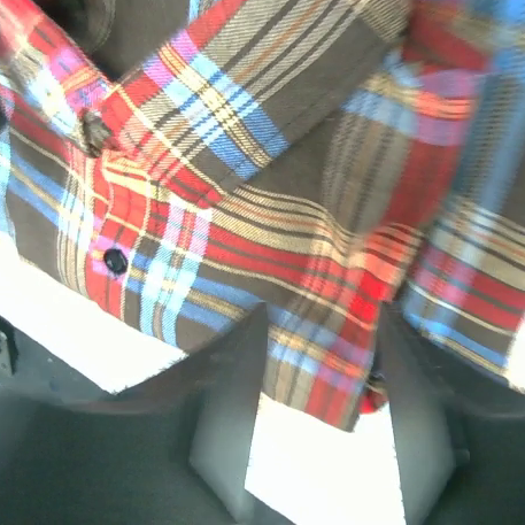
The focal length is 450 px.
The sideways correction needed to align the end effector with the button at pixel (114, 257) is 95 millimeters to the left.
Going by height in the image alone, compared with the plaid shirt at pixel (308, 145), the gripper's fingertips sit lower.
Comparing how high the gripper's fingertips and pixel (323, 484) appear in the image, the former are higher.
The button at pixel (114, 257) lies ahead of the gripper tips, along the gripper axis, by 47 millimeters.
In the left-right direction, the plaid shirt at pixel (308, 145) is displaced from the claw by 5 millimeters to the left.
